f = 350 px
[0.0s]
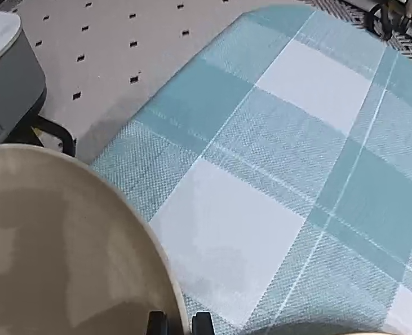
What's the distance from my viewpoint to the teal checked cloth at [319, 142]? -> It's roughly 22.8 centimetres from the lens.
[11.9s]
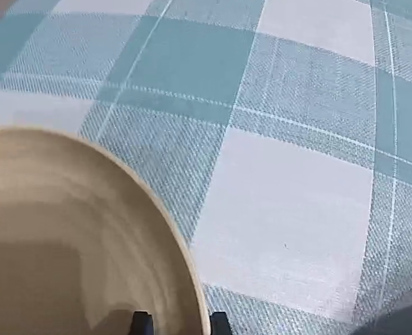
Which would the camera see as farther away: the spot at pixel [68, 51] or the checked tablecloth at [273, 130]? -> It would be the spot at pixel [68, 51].
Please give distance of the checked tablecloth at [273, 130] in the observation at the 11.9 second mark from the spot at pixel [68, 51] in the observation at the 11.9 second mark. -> Straight line: 13.7 centimetres.
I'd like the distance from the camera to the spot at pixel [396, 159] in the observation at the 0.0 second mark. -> Maybe 22.6 centimetres.
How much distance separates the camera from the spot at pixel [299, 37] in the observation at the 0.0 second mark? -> About 28.5 centimetres.
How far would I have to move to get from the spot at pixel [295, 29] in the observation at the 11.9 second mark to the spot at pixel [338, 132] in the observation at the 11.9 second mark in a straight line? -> Straight line: 8.0 centimetres.
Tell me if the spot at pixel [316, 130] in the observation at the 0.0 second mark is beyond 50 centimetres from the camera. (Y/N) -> N
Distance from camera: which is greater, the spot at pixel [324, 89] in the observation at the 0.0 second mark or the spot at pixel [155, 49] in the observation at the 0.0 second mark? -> The spot at pixel [155, 49] in the observation at the 0.0 second mark is further away.
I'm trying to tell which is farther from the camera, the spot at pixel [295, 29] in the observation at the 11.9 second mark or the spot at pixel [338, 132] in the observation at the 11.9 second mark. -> It's the spot at pixel [295, 29] in the observation at the 11.9 second mark.
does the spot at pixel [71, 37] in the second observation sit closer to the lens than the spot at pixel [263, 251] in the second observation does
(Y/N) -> N
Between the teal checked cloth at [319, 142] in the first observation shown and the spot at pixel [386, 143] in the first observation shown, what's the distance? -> About 5.6 centimetres, straight-line.
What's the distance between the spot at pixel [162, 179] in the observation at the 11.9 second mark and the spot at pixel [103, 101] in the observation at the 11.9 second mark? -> Somewhere around 6.0 centimetres.
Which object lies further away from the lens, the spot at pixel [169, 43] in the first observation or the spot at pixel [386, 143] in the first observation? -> The spot at pixel [169, 43] in the first observation is further away.
